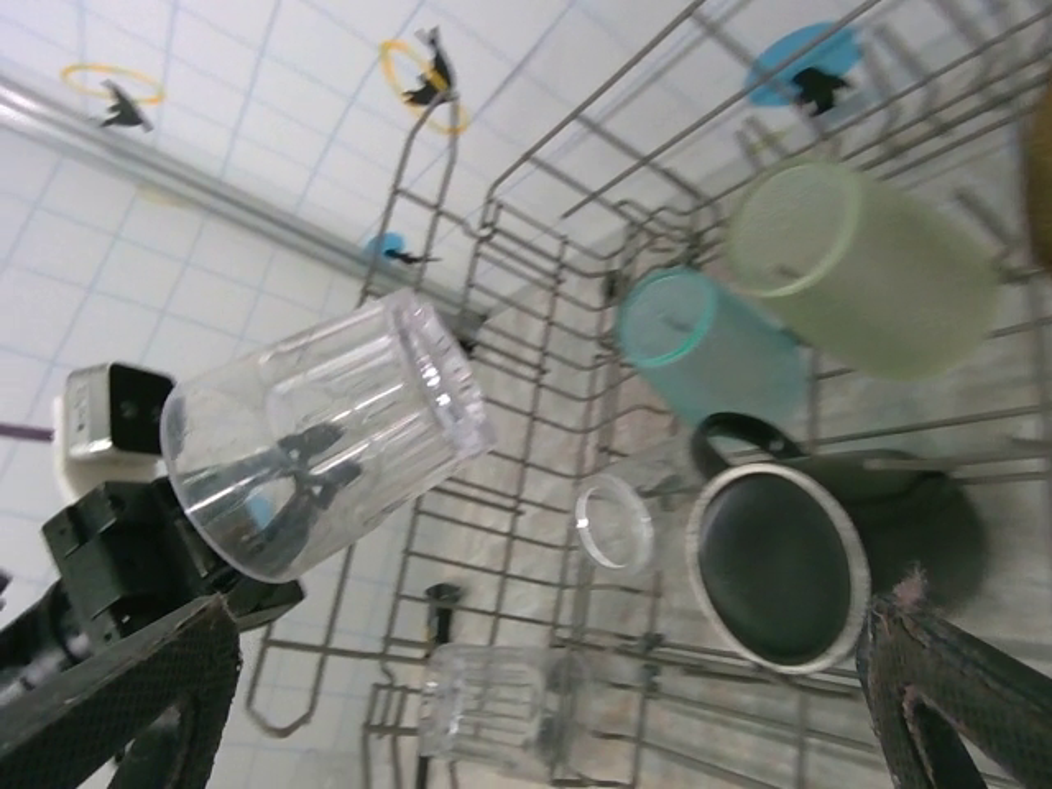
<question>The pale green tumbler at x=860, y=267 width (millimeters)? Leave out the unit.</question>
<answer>70</answer>
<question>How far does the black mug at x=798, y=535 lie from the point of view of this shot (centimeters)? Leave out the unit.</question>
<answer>24</answer>
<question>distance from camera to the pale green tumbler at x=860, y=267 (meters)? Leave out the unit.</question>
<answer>0.24</answer>
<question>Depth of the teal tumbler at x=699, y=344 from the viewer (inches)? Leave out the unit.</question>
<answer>12</answer>
